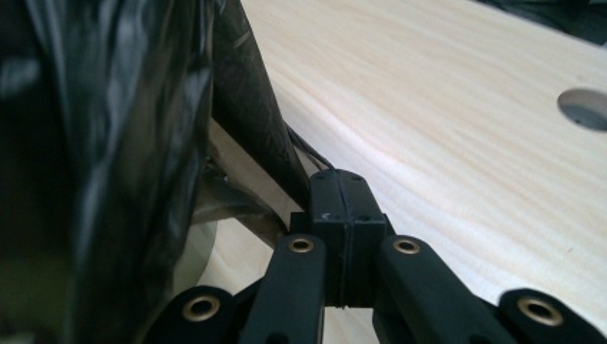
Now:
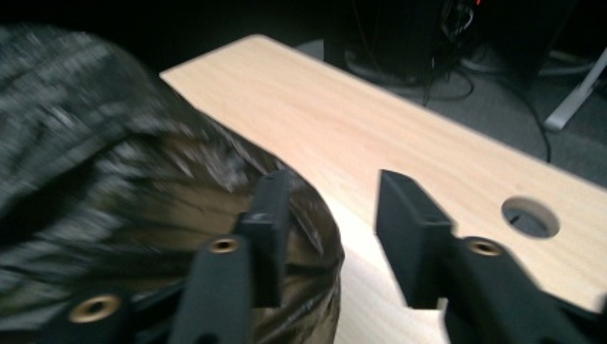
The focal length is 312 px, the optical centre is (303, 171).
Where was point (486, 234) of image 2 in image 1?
[536, 127]
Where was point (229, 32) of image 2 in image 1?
out of view
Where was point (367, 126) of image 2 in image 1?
[394, 16]
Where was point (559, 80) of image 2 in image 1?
out of view
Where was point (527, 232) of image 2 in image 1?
[590, 126]
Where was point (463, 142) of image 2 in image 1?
[512, 31]
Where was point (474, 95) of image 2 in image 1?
hidden
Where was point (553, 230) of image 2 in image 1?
out of view
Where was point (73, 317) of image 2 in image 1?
on the gripper
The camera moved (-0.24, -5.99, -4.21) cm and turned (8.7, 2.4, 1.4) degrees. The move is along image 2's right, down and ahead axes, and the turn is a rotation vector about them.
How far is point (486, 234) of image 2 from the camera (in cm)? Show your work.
Match in image 1: (536, 127)
Lens distortion: small
With the camera's turn undone = (536, 127) rotated by (-8.7, -2.4, -1.4) degrees = (513, 170)
Shift in y = 170 − 234 = -64 px
Pixels from centre = 170 − 171 = -1 px
Depth = (focal length × move down − pixels from centre × move ahead) / shift = (312 × (-5.99) − (-1) × (-4.21)) / (-64) = (-1868.88 − 4.21) / (-64) = -1873.09 / (-64) = 29.3 cm
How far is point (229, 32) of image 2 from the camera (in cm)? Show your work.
Match in image 1: out of view, so can't triangulate
Estimated depth ≈ 122.6 cm
